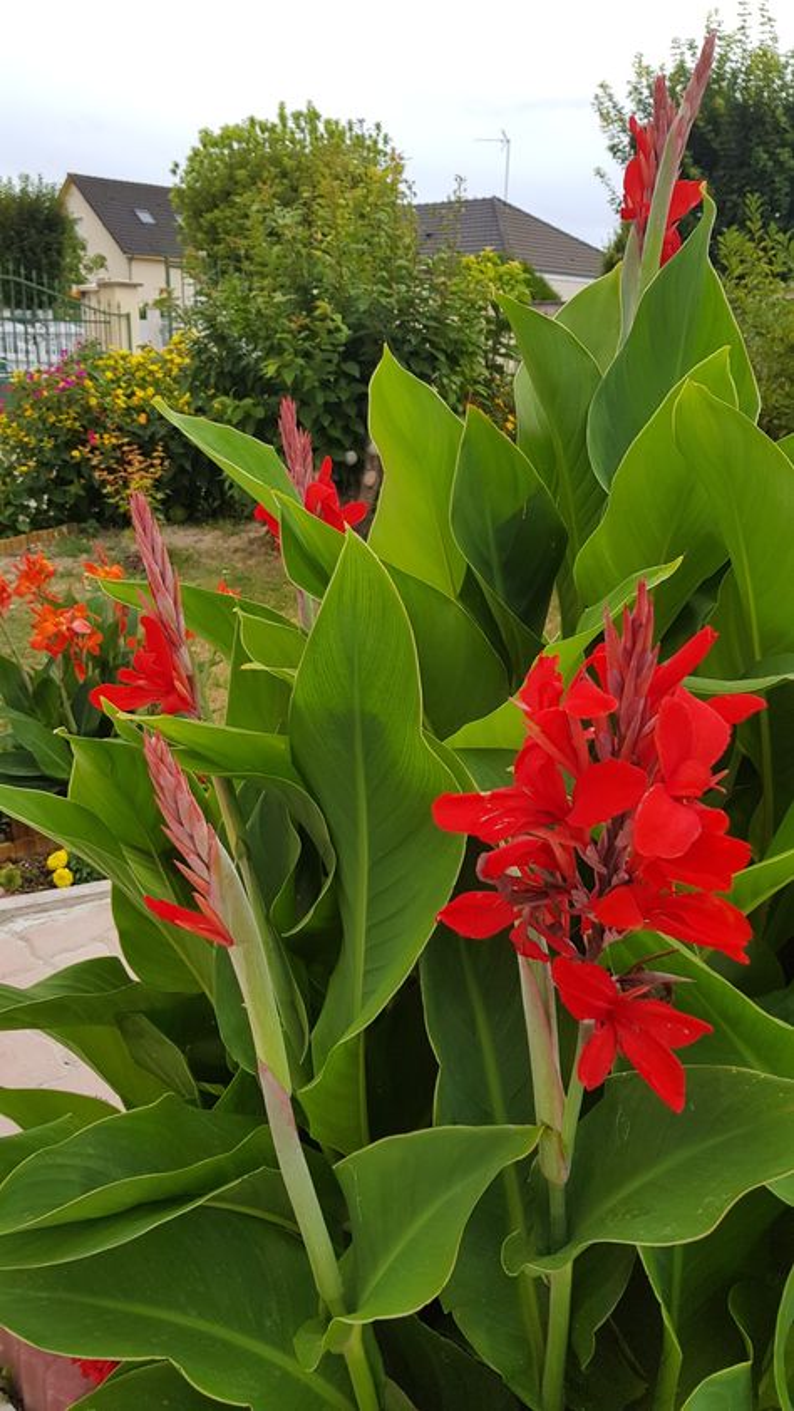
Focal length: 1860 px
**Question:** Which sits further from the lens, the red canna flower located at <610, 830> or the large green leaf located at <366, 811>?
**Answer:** the large green leaf

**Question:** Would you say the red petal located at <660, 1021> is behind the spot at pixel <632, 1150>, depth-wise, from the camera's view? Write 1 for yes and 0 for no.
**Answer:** 0

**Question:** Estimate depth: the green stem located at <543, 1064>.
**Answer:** around 103.3 cm

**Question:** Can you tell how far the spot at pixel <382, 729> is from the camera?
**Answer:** around 116.5 cm

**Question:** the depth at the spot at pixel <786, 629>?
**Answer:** around 129.4 cm

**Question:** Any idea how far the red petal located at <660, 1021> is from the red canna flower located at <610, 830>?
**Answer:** around 10.3 cm

